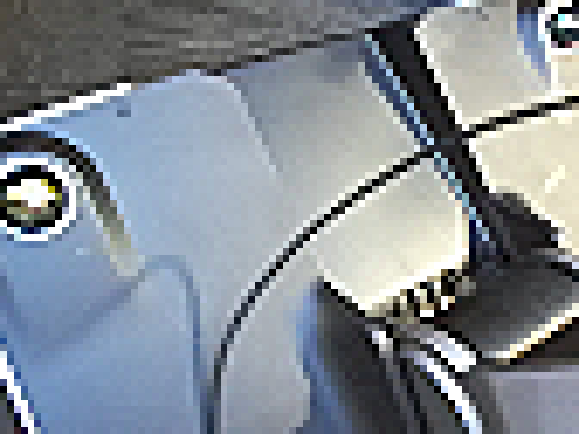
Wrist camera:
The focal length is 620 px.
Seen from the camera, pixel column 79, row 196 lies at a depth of 16.3 inches.
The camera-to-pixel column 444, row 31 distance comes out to 23.3 inches.
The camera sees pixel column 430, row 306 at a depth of 20.7 inches.
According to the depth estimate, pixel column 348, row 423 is 17.6 inches from the camera.
